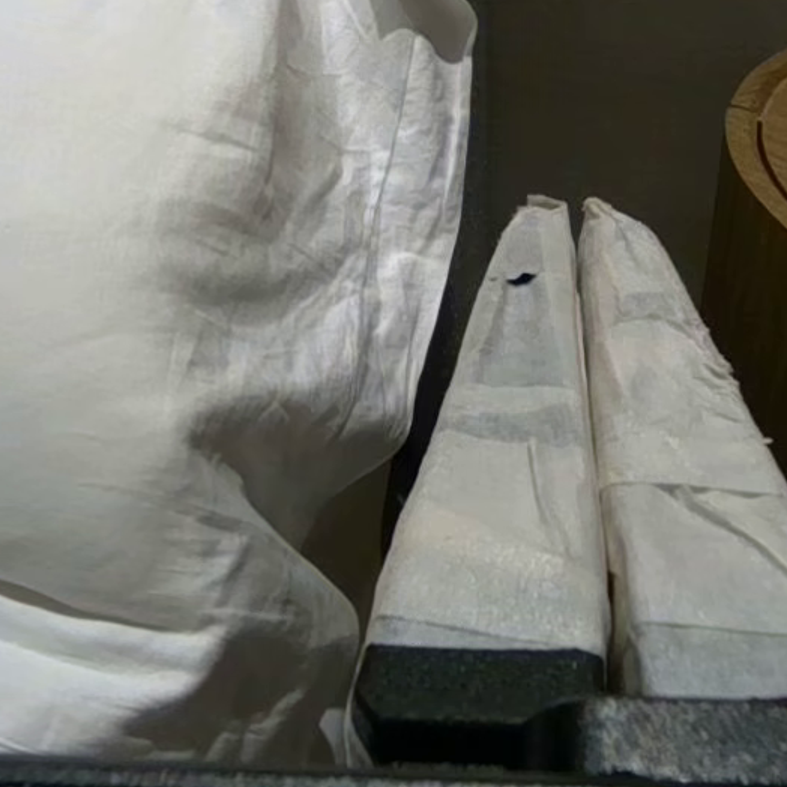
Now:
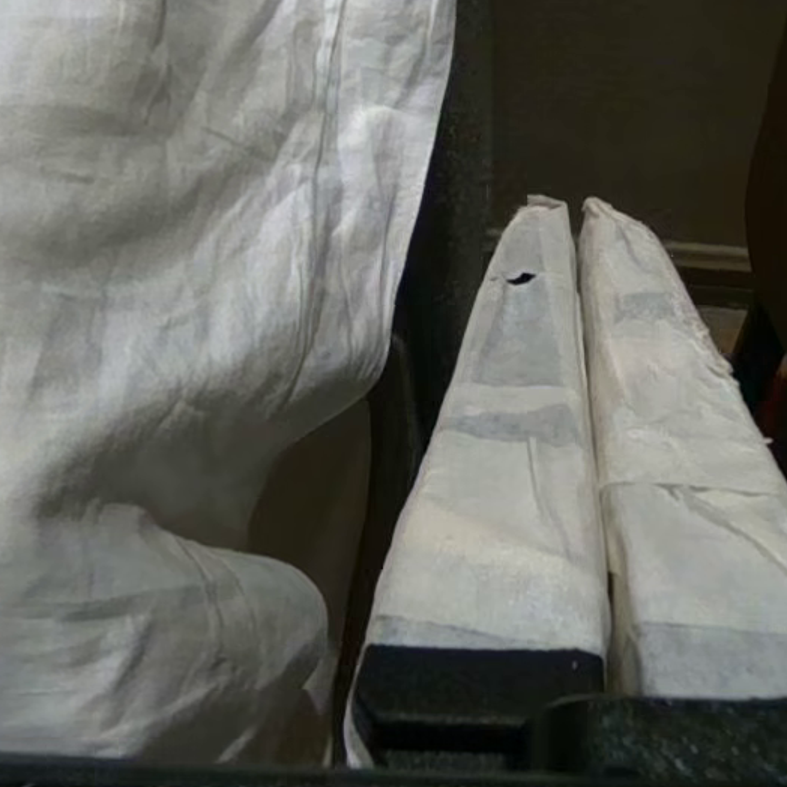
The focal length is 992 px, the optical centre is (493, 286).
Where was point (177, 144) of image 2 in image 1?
[275, 250]
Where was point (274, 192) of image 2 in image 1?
[334, 296]
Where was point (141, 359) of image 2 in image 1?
[252, 369]
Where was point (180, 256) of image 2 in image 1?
[276, 315]
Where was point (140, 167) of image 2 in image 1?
[253, 255]
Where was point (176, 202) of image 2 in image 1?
[273, 284]
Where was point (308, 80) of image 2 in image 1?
[358, 228]
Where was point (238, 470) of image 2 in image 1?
[302, 483]
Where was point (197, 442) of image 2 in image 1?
[282, 437]
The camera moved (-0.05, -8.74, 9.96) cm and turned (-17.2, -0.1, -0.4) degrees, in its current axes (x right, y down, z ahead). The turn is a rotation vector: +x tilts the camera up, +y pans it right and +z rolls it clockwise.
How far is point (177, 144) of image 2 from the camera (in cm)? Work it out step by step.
In image 1: (275, 250)
Lens distortion: small
With the camera's turn undone = (275, 250) rotated by (17.2, 0.1, 0.4) degrees = (265, -63)
Shift in y = -63 - 144 = -207 px
Pixels from centre = -63 - 286 = -349 px
Depth = (focal length * move down - pixels from centre * move ahead) / shift = (992 * (-8.74) - (-349) * 9.96) / (-207) = (-8670.08 - (-3476.04)) / (-207) = -5194.04 / (-207) = 25.1 cm
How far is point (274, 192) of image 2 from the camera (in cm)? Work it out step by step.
In image 1: (334, 296)
Lens distortion: small
With the camera's turn undone = (334, 296) rotated by (17.2, 0.1, 0.4) degrees = (330, -11)
Shift in y = -11 - 192 = -203 px
Pixels from centre = -11 - 286 = -297 px
Depth = (focal length * move down - pixels from centre * move ahead) / shift = (992 * (-8.74) - (-297) * 9.96) / (-203) = (-8670.08 - (-2958.12)) / (-203) = -5711.96 / (-203) = 28.1 cm
